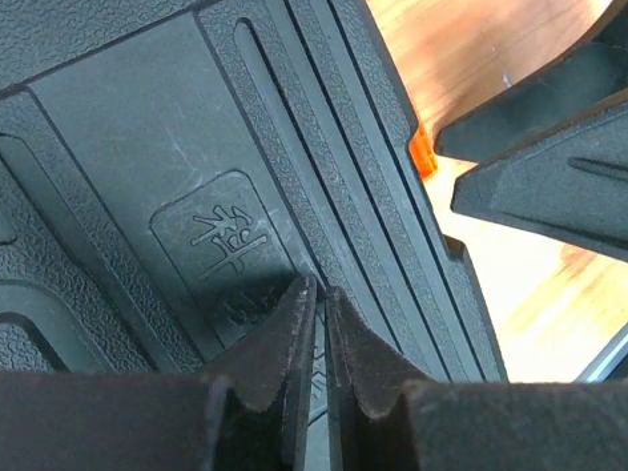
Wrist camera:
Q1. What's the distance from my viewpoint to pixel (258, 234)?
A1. Around 142 millimetres

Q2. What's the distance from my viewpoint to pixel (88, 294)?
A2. Around 125 millimetres

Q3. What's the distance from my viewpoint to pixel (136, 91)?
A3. Around 122 millimetres

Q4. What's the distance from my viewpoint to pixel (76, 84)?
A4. Around 116 millimetres

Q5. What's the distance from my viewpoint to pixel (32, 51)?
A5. Around 112 millimetres

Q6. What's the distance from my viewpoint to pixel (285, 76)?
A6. Around 137 millimetres

